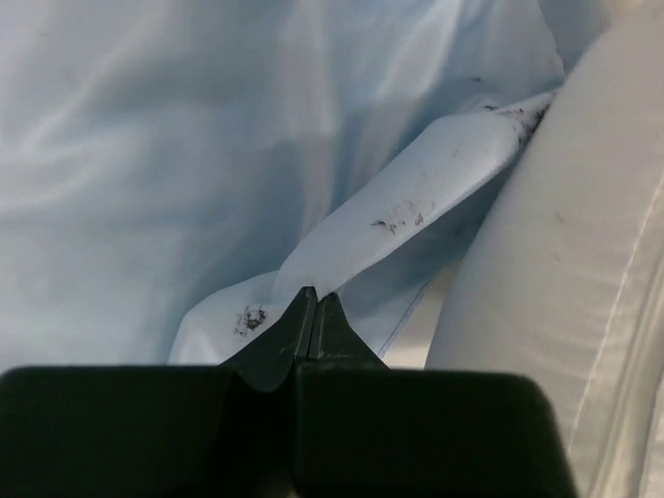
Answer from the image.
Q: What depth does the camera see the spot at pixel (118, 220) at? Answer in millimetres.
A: 190 mm
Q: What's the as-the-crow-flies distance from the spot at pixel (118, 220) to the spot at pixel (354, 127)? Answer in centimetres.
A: 12.8 cm
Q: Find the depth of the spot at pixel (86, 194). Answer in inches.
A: 7.1 in
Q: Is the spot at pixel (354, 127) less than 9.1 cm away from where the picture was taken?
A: no
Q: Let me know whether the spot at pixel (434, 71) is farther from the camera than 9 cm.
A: yes
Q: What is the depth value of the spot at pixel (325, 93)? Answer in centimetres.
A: 20.9 cm
